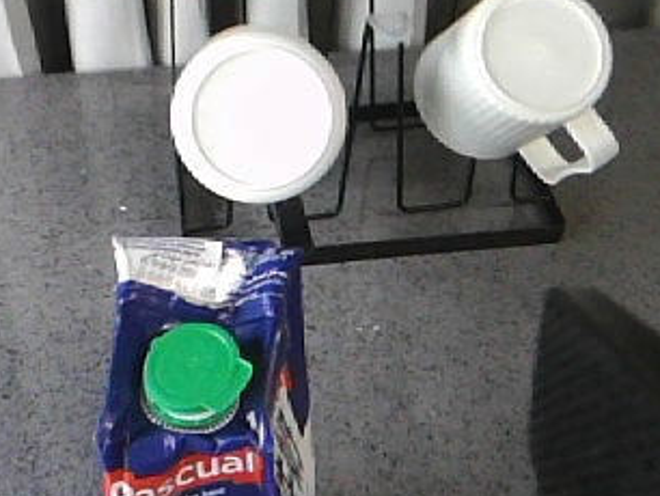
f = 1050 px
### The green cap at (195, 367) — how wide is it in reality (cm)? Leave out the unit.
3.4

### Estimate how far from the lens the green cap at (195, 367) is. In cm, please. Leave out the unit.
33.3

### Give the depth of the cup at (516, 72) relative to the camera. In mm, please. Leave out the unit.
541

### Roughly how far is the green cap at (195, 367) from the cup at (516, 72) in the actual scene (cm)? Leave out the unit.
27.4

